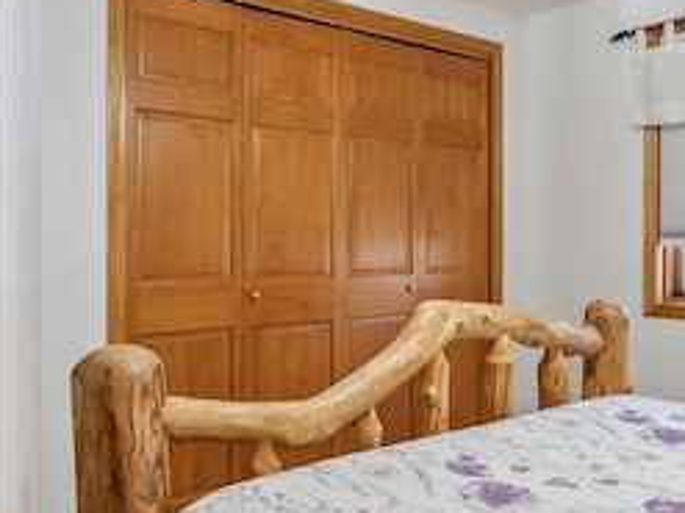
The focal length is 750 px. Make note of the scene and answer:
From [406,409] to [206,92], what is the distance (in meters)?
1.66

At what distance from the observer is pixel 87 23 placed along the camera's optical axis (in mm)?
2470

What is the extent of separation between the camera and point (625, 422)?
177cm

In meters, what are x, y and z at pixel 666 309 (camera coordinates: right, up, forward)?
(1.43, -0.23, 3.27)

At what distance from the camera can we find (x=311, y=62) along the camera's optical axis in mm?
3085

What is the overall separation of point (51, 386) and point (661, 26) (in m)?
2.88

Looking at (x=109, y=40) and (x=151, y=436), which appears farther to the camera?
(x=109, y=40)

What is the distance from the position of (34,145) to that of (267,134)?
34.7 inches

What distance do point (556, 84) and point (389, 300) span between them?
144 cm

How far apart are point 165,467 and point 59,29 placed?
170 cm

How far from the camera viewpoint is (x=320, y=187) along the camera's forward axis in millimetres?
3107

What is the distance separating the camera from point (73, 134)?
8.04ft

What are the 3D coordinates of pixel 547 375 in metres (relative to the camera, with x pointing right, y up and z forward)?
(0.54, -0.31, 1.95)

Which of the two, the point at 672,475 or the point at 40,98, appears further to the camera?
the point at 40,98

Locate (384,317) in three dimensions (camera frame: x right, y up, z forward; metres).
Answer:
(0.19, -0.27, 3.32)

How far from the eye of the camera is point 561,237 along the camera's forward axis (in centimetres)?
371

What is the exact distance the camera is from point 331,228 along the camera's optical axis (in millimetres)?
3144

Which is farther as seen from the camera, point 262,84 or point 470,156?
point 470,156

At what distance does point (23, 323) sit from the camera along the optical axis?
2574 mm

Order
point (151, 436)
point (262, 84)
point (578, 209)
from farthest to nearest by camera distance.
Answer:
point (578, 209)
point (262, 84)
point (151, 436)

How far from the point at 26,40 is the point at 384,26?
4.92 feet

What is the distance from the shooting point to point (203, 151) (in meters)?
2.78

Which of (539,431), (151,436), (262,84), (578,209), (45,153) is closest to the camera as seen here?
(151,436)
